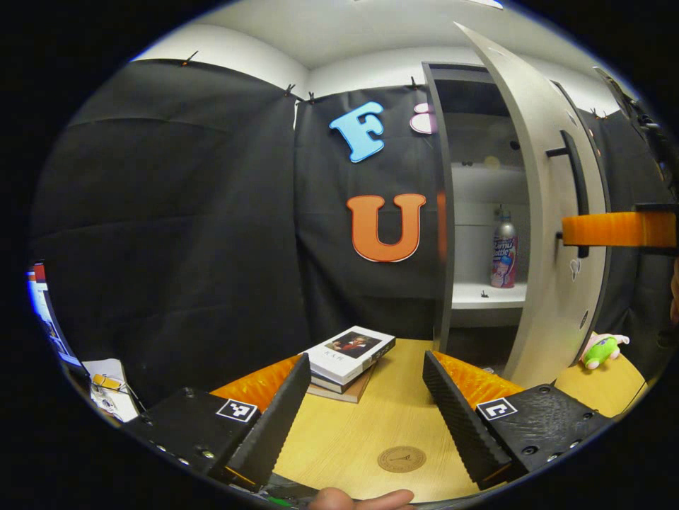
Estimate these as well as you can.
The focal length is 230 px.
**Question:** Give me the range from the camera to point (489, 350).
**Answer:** Maybe 43 cm.

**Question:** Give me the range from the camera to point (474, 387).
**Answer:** Maybe 8 cm.

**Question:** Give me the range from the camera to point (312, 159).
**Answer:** Maybe 91 cm.

